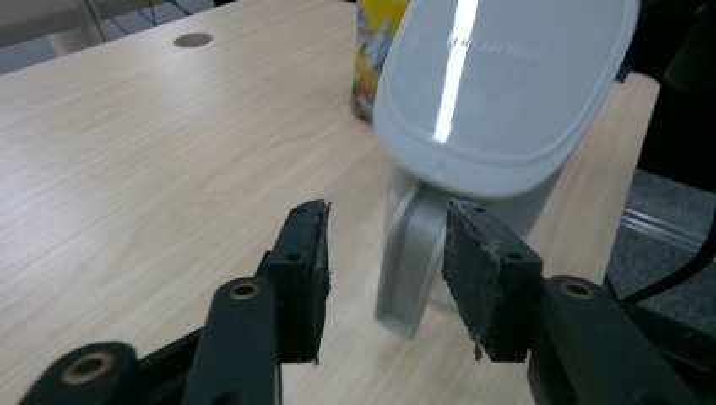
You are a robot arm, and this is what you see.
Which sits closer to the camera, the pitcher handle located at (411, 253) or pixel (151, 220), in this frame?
pitcher handle located at (411, 253)
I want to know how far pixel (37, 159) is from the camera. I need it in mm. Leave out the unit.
296
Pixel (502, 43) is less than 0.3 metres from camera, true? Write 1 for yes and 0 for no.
1
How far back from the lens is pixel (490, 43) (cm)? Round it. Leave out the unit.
16
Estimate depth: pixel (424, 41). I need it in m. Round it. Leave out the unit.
0.17
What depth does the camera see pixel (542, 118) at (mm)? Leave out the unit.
141
